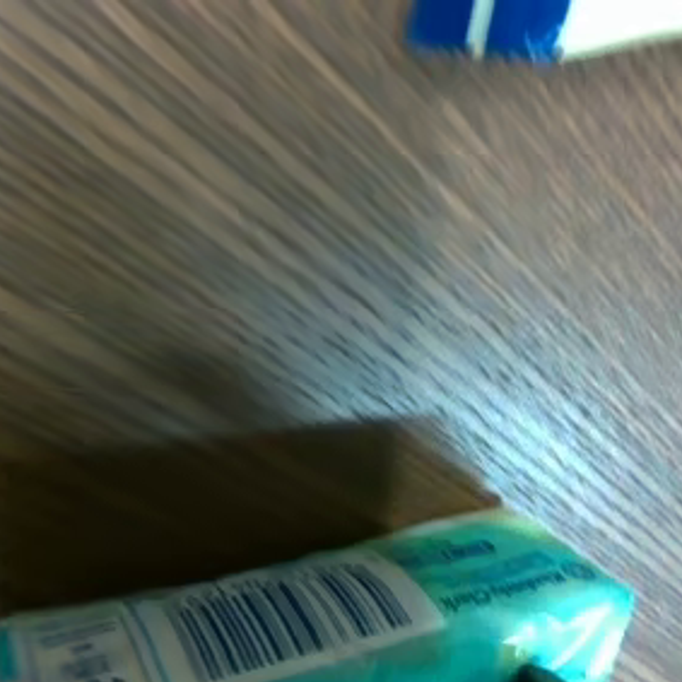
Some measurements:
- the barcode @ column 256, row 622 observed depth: 0.09 m
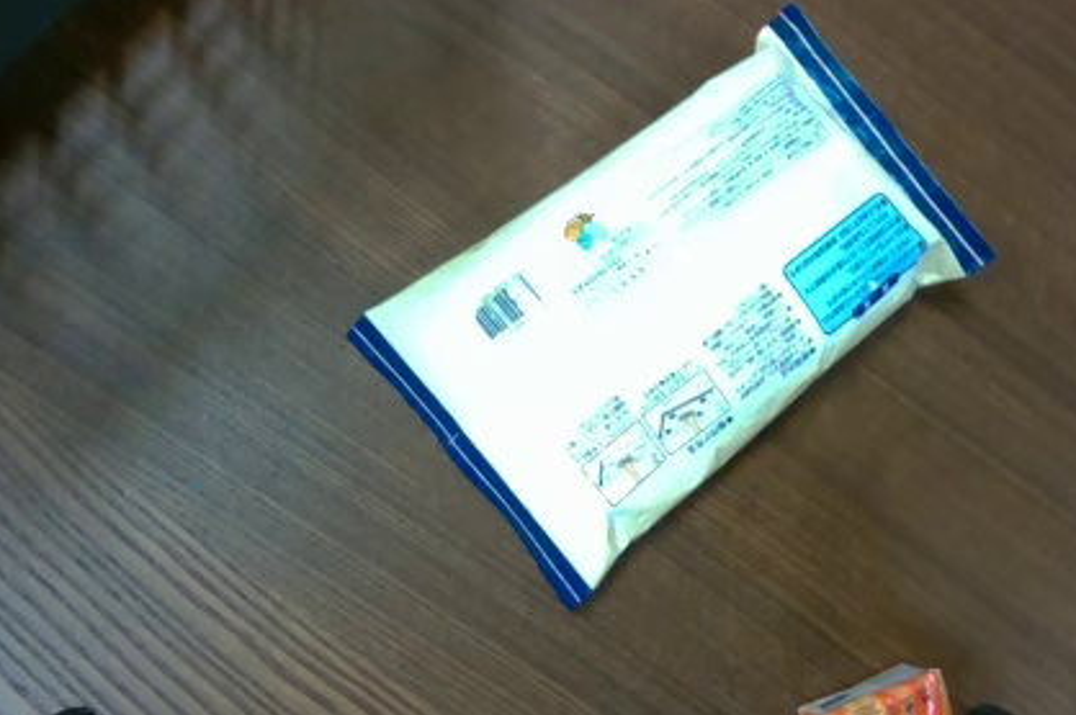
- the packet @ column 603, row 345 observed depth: 0.33 m
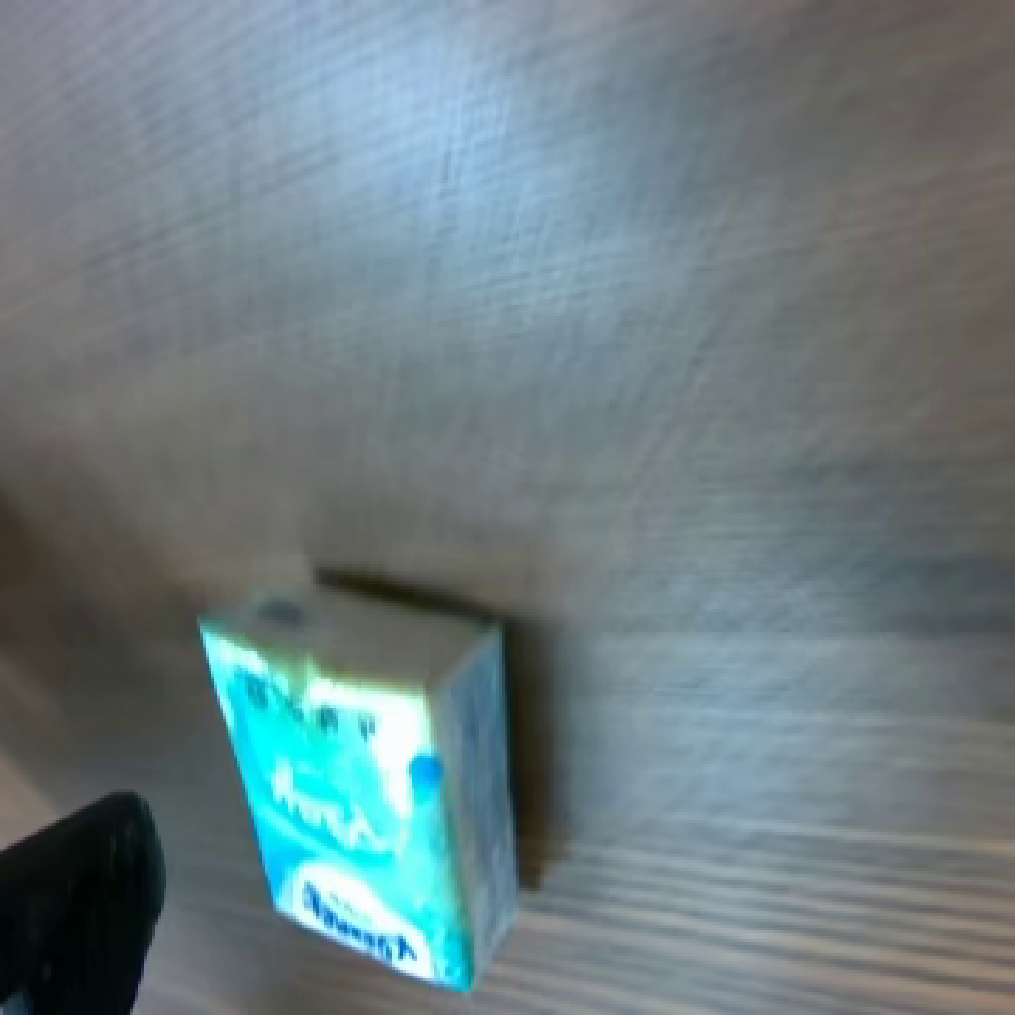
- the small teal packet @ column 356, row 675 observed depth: 0.15 m
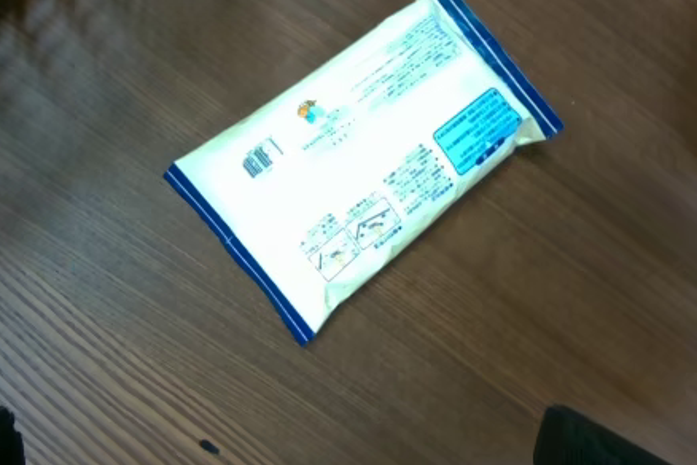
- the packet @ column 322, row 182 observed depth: 0.33 m
